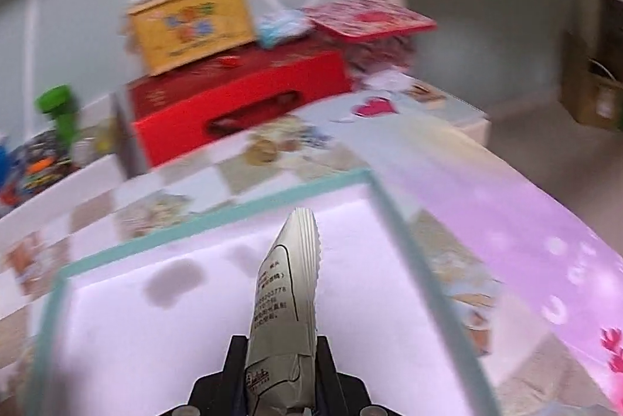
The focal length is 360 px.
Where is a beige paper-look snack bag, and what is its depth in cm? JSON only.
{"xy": [283, 325], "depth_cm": 9.9}
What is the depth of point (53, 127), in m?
0.577
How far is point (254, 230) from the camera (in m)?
0.299
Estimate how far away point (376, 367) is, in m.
0.202
